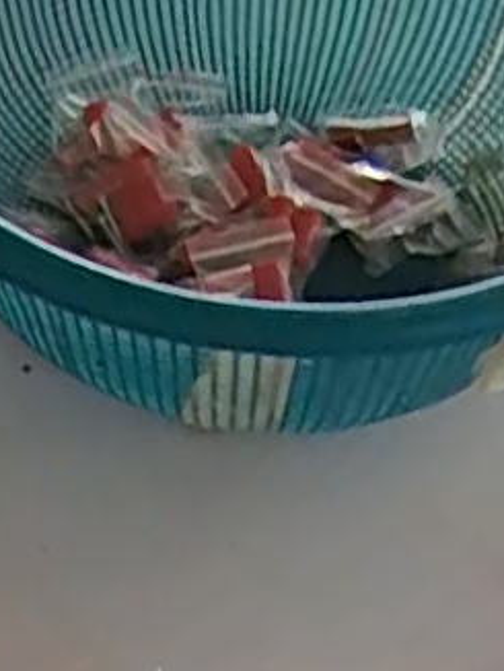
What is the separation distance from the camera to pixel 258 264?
467 millimetres

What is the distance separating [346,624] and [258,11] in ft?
0.93

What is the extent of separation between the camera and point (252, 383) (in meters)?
0.40

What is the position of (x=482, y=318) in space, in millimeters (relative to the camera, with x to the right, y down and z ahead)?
(66, -5, 360)

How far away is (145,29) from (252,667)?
29.8cm

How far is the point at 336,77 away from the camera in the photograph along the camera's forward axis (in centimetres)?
58.0

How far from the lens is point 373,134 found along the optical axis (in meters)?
0.56

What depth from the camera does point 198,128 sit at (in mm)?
538

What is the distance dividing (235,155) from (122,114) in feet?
0.17

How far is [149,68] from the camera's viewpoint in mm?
577

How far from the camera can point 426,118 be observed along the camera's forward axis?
57.0 centimetres

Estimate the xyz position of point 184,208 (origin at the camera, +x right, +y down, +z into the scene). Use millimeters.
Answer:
(-27, -50, 512)

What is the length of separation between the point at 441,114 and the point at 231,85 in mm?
95

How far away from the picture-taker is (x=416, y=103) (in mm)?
572

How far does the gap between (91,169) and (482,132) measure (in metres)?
0.17

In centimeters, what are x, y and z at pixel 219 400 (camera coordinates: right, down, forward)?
(-1.0, 2.1, 40.0)

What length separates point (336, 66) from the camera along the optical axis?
0.58m

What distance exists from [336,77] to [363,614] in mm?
262
